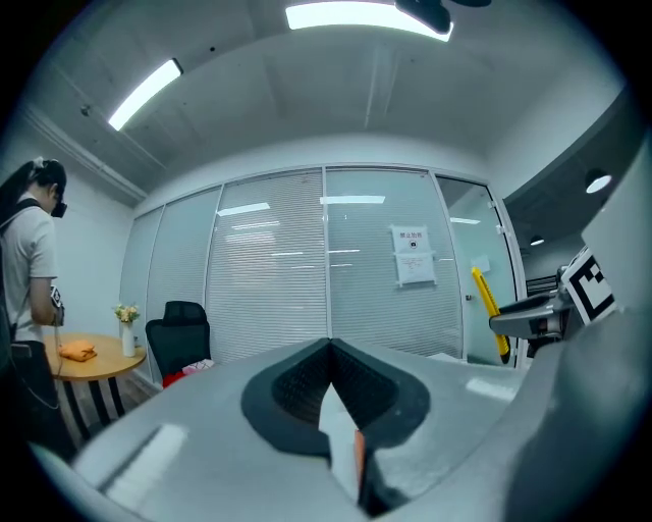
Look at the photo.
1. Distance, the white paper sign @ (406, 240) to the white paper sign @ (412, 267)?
8.7in
